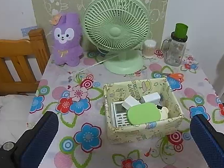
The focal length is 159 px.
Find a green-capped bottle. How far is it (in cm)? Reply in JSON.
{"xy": [177, 48], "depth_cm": 62.9}
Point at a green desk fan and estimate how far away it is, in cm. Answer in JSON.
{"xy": [117, 30], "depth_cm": 46.9}
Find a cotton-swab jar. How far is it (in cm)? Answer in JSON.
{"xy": [149, 49], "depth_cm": 69.9}
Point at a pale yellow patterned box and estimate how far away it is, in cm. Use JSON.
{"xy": [144, 130], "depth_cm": 37.1}
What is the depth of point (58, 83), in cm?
58.9
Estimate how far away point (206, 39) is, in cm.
79.3
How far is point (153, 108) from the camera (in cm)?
44.8
